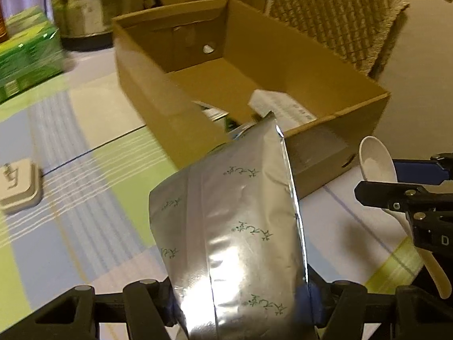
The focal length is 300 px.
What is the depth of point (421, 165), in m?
0.20
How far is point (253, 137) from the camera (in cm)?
14.7
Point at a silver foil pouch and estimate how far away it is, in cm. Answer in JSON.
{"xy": [226, 226], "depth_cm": 12.2}
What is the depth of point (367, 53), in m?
0.69
